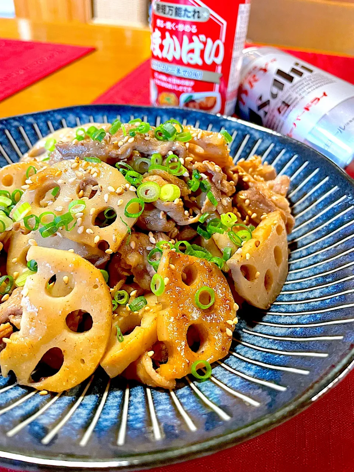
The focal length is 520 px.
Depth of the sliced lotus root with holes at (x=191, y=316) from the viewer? approximately 23.2 centimetres
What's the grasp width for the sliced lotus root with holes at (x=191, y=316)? approximately 3.5 centimetres
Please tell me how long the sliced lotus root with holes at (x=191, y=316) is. approximately 5.2 centimetres
